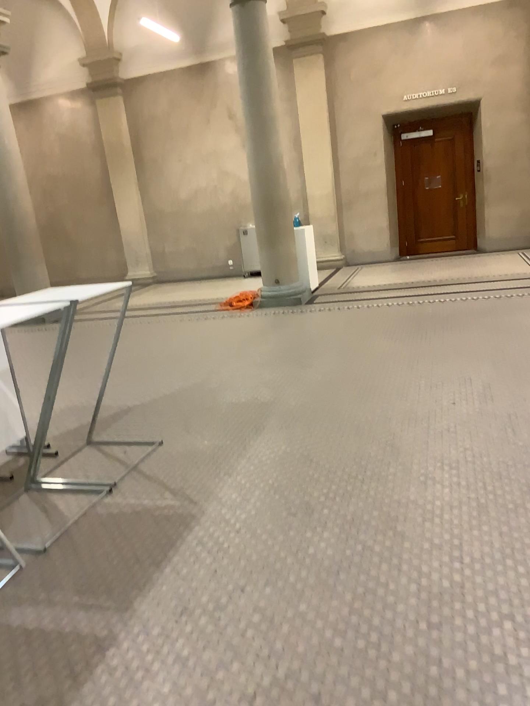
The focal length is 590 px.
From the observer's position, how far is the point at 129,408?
15.2 ft

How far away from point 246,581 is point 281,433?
1504mm

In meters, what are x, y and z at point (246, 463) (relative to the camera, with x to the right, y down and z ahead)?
(-0.10, 0.69, 3.43)

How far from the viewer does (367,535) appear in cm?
258

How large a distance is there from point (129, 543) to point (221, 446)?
1068 millimetres

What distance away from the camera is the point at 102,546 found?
2.74 m

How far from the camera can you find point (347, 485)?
3.03 metres

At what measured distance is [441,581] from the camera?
2225mm

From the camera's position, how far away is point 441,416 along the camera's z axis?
374cm

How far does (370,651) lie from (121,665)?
2.75 ft

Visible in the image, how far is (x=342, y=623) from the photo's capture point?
2074 millimetres

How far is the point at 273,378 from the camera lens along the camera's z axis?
489 cm

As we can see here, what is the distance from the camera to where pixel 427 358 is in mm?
4883

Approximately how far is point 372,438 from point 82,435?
2045 mm

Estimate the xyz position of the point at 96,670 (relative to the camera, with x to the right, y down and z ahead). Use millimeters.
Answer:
(-563, 1095, 1984)

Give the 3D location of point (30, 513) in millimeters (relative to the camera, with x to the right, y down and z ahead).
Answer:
(-1259, 905, 3178)

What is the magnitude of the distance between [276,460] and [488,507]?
3.96 feet

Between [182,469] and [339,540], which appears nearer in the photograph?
[339,540]

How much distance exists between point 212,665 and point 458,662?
793 millimetres
